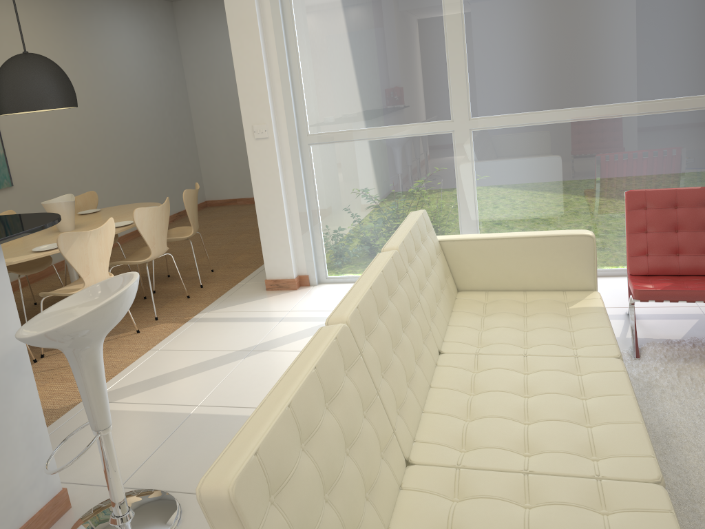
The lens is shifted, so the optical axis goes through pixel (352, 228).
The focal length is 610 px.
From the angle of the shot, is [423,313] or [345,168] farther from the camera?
[345,168]

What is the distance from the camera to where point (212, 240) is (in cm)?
742

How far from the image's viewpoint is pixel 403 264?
2.54 metres

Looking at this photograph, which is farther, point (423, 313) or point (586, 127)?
point (586, 127)

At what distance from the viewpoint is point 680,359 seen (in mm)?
3227

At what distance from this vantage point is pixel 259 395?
133 inches

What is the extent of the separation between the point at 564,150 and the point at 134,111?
19.5ft

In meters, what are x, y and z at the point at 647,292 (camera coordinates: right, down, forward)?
(1.54, 0.33, 3.18)

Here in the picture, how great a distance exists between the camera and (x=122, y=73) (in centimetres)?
802

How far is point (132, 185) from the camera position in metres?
8.11

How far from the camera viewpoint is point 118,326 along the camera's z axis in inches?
188

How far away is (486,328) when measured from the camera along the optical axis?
113 inches

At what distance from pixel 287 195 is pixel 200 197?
5.07 meters

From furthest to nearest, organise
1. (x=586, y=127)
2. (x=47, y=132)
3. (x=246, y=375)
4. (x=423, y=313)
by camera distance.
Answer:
(x=47, y=132) → (x=586, y=127) → (x=246, y=375) → (x=423, y=313)

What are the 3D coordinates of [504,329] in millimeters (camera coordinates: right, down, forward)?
(699, 463, 2793)

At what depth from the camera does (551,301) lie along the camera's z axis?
10.1 ft

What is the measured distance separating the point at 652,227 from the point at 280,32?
301cm

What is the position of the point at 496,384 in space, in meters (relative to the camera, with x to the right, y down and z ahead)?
(0.55, 0.59, 2.31)

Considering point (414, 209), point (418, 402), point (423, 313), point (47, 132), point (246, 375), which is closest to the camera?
point (418, 402)

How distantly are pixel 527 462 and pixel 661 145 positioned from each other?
3221mm

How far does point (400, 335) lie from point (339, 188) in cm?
288

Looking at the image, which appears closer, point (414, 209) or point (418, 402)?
point (418, 402)

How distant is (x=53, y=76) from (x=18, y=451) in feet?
10.7
